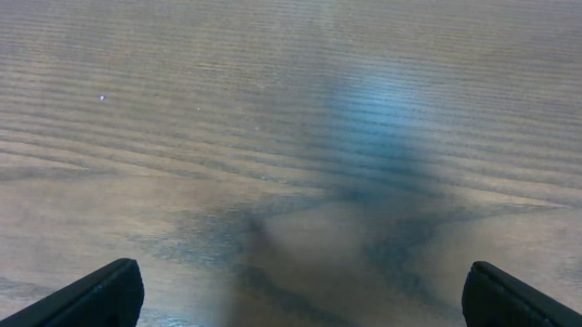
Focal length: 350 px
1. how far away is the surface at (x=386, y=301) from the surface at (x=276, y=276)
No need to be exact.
6 cm.
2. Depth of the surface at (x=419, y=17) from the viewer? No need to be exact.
25 cm.
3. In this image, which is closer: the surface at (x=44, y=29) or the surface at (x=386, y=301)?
The surface at (x=386, y=301).
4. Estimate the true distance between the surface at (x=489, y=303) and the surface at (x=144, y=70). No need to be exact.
23 cm.
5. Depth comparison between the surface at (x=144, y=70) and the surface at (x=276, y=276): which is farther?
The surface at (x=144, y=70).
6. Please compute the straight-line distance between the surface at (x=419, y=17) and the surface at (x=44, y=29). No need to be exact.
27 cm.
